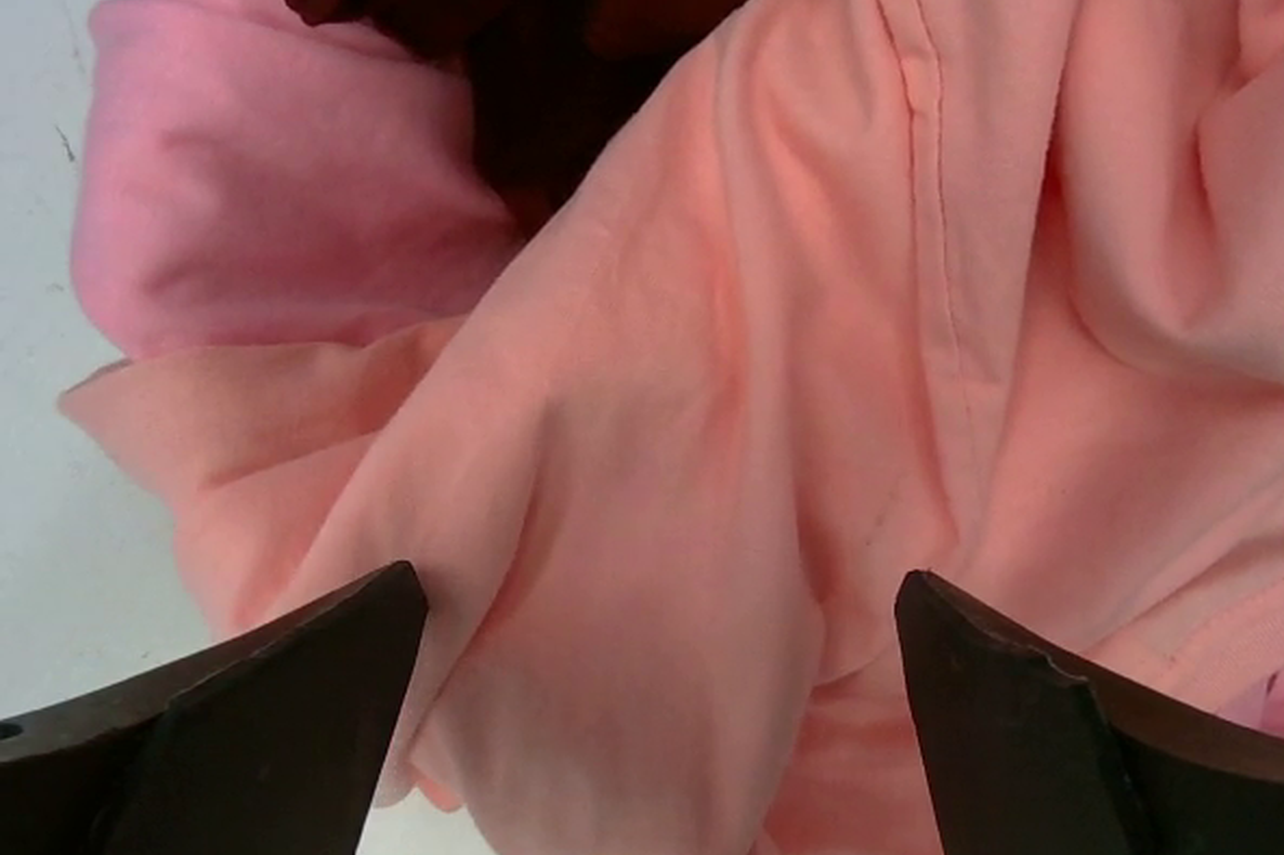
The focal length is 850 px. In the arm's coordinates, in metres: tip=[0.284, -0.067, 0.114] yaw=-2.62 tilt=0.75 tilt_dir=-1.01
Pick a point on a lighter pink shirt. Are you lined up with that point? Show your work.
Lighter pink shirt: pixel (241, 182)
Spot straight below the gripper: (658, 588)
Gap right in the picture ≈ -0.076 m
Gap up in the picture ≈ 0.072 m
Picture right, in the arm's axes = (cos(yaw), sin(yaw)) = (cos(-2.62), sin(-2.62)) = (-0.867, -0.498)
Picture up, in the arm's axes = (-sin(yaw), cos(yaw)) = (0.498, -0.867)
Move = gap right × picture right + gap up × picture up = -0.076 × (-0.867, -0.498) + 0.072 × (0.498, -0.867) = (0.102, -0.025) m
New position = tip + move = (0.284, -0.067) + (0.102, -0.025) = (0.386, -0.092) m
Distance to move = √(0.102² + (-0.025)²) = 0.105 m
Lined up (within 0.02 m)? 0.105 ≥ 0.02, so no
